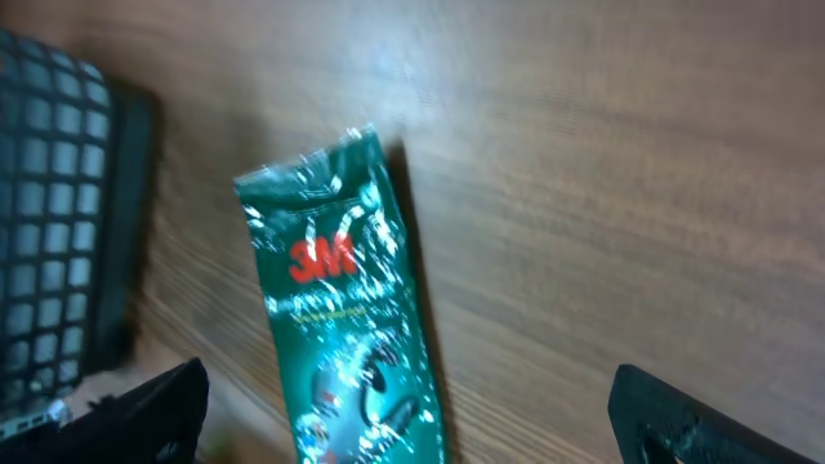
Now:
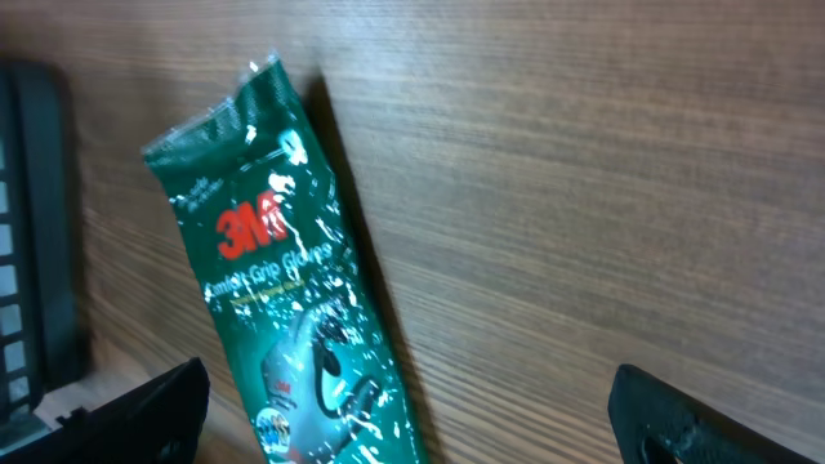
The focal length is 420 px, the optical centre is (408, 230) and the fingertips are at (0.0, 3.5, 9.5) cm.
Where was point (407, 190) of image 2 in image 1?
[463, 249]
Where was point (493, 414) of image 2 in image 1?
[512, 439]
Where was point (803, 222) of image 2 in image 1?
[765, 318]
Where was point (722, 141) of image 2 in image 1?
[713, 251]
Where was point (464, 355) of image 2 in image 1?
[494, 387]
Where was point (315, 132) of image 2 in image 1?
[393, 190]
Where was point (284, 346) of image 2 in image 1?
[337, 362]
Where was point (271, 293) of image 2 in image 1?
[333, 315]
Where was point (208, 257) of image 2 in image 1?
[277, 277]
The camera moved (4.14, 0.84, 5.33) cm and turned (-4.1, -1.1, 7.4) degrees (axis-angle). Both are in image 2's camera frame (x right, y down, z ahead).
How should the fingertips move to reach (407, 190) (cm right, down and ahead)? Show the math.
Match in image 1: (463, 249)
Lens distortion: small
Without the rotation = (463, 249) rotated by (4.1, 1.1, -7.4) degrees = (471, 211)
Disparity in x = 471 − 407 = 64 px
Pixels from centre = 471 − 408 = 63 px
Depth = (focal length × move right − pixels from centre × move ahead) / disparity = (420 × 4.14 − 63 × 5.33) / 64 = (1738.8 − 335.79) / 64 = 1403.01 / 64 = 21.9 cm
Right of the camera = (x − centre x) × depth / focal length = (407 − 408) × 21.9 / 420 = -0.1 cm
Down from the camera = (y − centre y) × depth / focal length = (190 − 230) × 21.9 / 420 = -2.1 cm
Offset = (right, down, depth) − fingertips = (-0.1, -2.1, 21.9) − (0.0, 3.5, 9.5) = (-0.1, -5.6, 12.4) cm
Between the fingers? no
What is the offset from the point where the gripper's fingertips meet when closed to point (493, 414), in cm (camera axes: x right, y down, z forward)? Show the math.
Match in image 1: (512, 439)
Lens distortion: small
Without the rotation = (512, 439) rotated by (4.1, 1.1, -7.4) degrees = (541, 389)
Disparity in x = 541 − 493 = 48 px
Pixels from centre = 541 − 408 = 133 px
Depth = (focal length × move right − pixels from centre × move ahead) / disparity = (420 × 4.14 − 133 × 5.33) / 48 = (1738.8 − 708.89) / 48 = 1029.91 / 48 = 21.5 cm
Right of the camera = (x − centre x) × depth / focal length = (493 − 408) × 21.5 / 420 = 4.4 cm
Down from the camera = (y − centre y) × depth / focal length = (414 − 230) × 21.5 / 420 = 9.4 cm
Offset = (right, down, depth) − fingertips = (4.4, 9.4, 21.5) − (0.0, 3.5, 9.5) = (4.4, 5.9, 12.0) cm
Between the fingers? no
